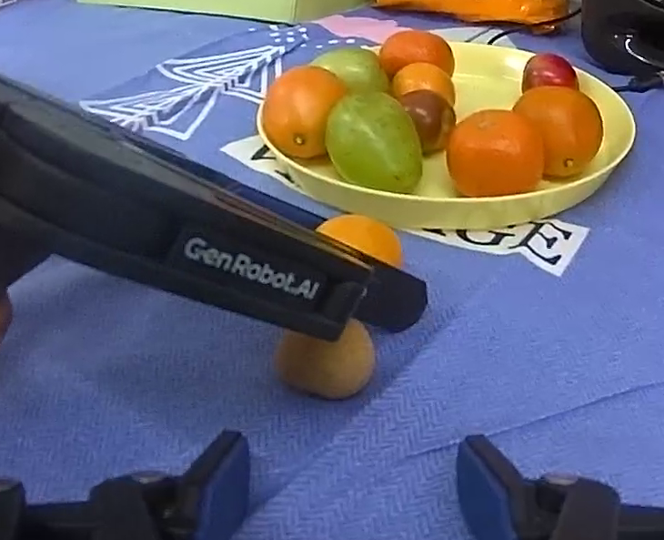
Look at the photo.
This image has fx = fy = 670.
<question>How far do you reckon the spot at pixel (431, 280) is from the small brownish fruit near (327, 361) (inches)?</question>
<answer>approx 2.7 in</answer>
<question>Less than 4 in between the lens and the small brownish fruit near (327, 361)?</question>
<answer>no</answer>
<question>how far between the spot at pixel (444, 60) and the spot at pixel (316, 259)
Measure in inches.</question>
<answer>About 9.4 in, straight-line.</answer>
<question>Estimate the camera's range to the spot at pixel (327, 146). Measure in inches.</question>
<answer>About 11.3 in.</answer>
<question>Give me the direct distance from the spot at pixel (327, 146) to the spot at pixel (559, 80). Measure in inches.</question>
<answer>The distance is about 5.4 in.</answer>
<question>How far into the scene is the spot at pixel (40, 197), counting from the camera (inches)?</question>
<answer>Close to 4.4 in.</answer>
